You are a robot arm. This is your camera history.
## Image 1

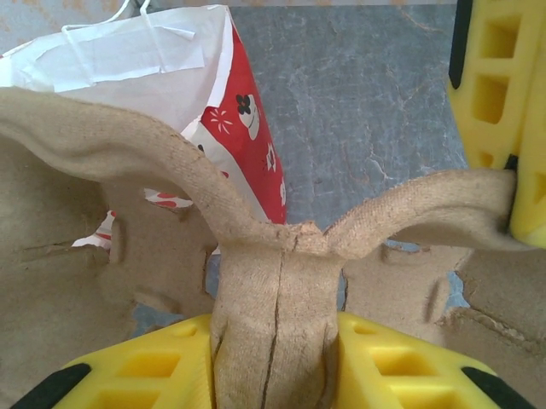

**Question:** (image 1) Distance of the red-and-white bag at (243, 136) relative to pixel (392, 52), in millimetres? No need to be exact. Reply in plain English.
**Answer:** Just about 397 mm.

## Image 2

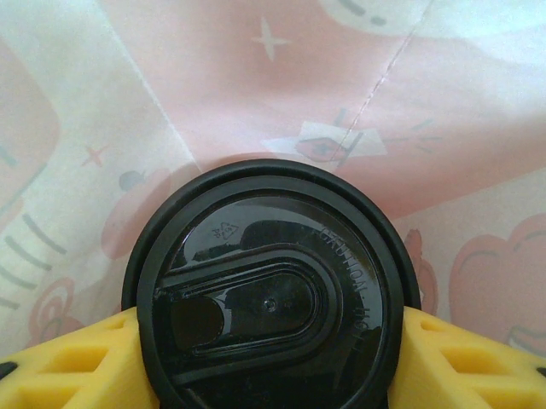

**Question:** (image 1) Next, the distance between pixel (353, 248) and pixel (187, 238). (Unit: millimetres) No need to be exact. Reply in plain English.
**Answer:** ~60 mm

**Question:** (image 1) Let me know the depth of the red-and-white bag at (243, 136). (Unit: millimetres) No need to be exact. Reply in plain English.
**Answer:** 263 mm from the camera.

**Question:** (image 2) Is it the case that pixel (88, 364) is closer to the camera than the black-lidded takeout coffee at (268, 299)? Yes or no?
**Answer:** yes

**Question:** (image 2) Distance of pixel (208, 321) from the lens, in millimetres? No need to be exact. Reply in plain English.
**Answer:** Looks like 85 mm.

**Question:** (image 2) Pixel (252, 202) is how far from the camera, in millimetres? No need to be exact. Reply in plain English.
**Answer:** Approximately 93 mm.

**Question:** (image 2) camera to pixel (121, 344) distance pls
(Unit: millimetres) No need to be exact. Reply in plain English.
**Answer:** Roughly 74 mm.

